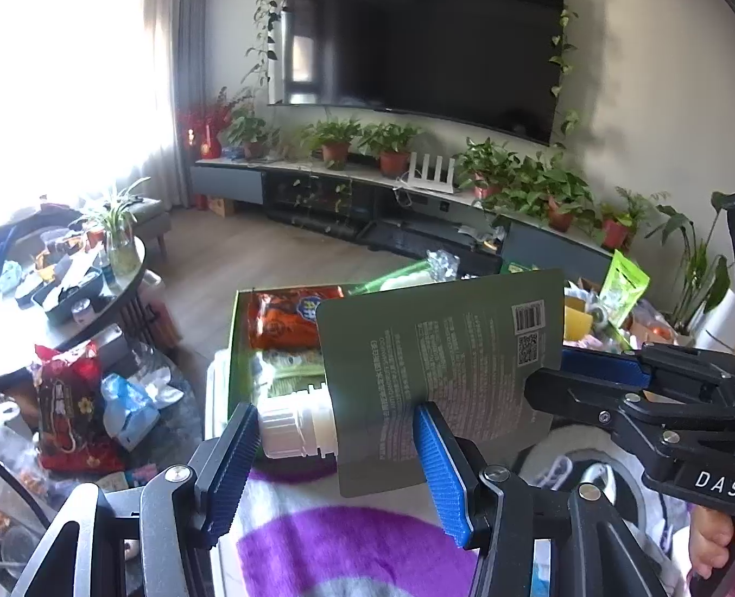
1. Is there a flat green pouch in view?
Yes
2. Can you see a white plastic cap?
Yes
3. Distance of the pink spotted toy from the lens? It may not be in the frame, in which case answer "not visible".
not visible
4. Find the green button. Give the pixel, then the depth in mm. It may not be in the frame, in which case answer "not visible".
not visible
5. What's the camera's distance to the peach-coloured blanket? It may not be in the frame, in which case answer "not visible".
not visible
